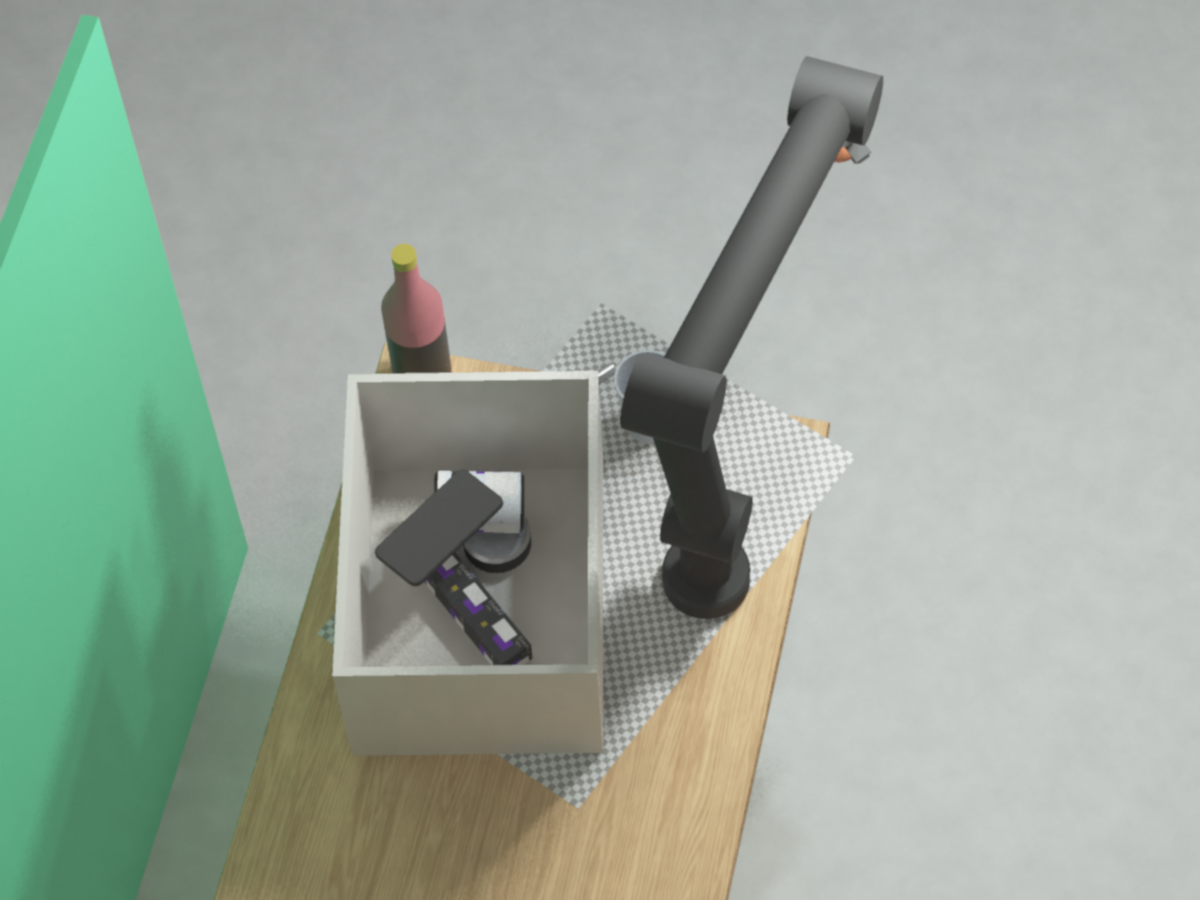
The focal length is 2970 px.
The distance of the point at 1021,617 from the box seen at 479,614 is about 1.1 m.
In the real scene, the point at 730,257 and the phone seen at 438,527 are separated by 0.6 m, point to point.
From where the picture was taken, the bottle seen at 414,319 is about 3.6 m away.
